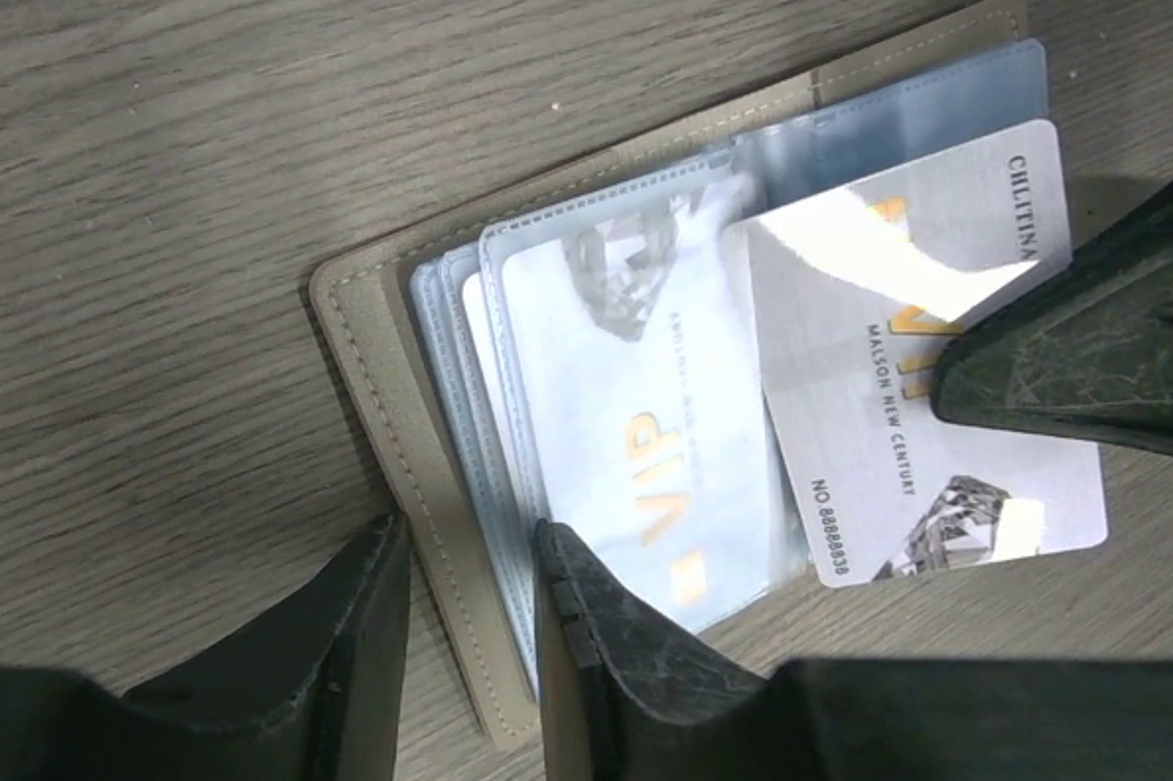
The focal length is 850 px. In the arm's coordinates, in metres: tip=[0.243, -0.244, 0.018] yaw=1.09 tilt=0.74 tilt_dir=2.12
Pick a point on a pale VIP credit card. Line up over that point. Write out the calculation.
Pale VIP credit card: pixel (884, 263)
Going straight down, the gripper lands at: (451, 529)
Offset right in the picture: about 0.073 m
Offset up in the picture: about 0.047 m
Picture right, in the arm's axes = (cos(yaw), sin(yaw)) = (cos(1.09), sin(1.09)) = (0.462, 0.887)
Picture up, in the arm's axes = (-sin(yaw), cos(yaw)) = (-0.887, 0.462)
Move = offset right * picture right + offset up * picture up = 0.073 * (0.462, 0.887) + 0.047 * (-0.887, 0.462) = (-0.008, 0.086) m
Target = tip + move = (0.243, -0.244) + (-0.008, 0.086) = (0.235, -0.158) m
Length of the move = sqrt((-0.008)^2 + 0.086^2) = 0.086 m
Lined up already (within 0.02 m)? 0.086 >= 0.02, so no
